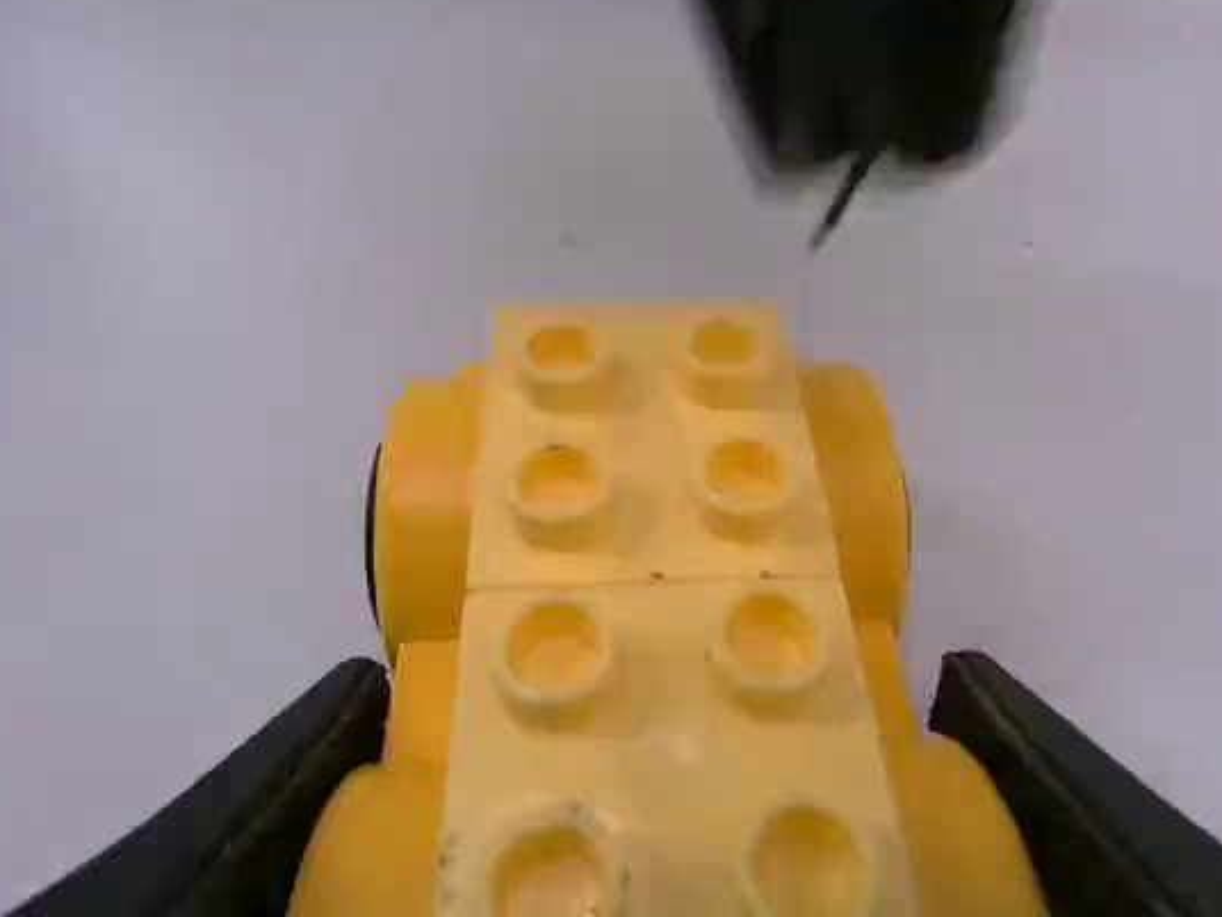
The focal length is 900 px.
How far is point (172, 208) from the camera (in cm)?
17.5
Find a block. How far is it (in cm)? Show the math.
Location: (664, 744)
Edges: (452, 748), (878, 748)
Apparent span = 878 - 452 = 426 px
Real span: about 3.0 cm
Depth = focal length * real span / apparent span = 900 * 3.0 / 426 = 6.3 cm
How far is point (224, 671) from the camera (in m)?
0.11
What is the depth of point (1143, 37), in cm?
26.5
